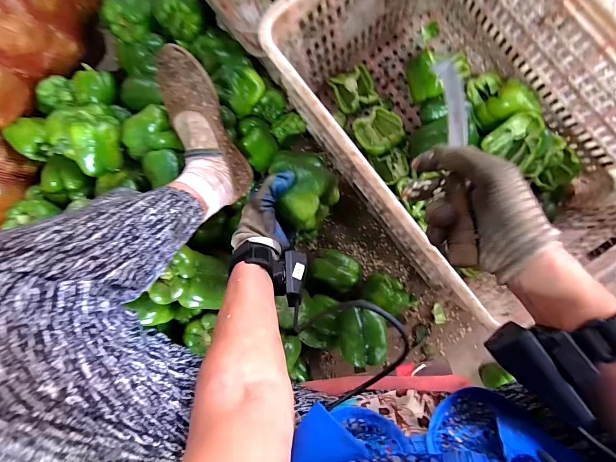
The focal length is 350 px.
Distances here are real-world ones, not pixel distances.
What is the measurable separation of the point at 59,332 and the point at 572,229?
68.5 cm

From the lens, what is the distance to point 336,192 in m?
0.522

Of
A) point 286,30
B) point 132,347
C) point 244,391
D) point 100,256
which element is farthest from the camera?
point 286,30

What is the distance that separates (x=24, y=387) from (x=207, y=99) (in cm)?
40.8

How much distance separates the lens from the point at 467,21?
0.614 m

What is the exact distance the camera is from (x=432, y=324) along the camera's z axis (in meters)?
0.694

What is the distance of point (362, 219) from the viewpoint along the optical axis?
718 mm

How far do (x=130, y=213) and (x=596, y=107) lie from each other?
2.127ft

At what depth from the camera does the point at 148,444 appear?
25.8cm

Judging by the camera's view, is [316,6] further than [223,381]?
Yes

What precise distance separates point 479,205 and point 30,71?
789mm

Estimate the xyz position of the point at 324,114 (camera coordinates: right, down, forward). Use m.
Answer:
(0.022, -0.149, 0.447)

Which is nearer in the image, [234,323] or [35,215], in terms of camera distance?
[234,323]

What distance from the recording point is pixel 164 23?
64.9cm

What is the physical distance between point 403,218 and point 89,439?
367 millimetres

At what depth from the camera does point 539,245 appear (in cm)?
25.2

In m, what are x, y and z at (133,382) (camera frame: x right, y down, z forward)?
(-0.142, 0.123, 0.283)

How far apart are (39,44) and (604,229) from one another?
3.177 ft

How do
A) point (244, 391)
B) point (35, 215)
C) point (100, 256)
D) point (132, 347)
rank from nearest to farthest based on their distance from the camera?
point (244, 391)
point (132, 347)
point (100, 256)
point (35, 215)

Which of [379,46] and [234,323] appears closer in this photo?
[234,323]

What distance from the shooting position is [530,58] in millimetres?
546

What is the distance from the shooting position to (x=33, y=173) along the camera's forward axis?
2.236 ft

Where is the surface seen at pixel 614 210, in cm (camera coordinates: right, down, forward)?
(46.1, -3.0, 52.5)
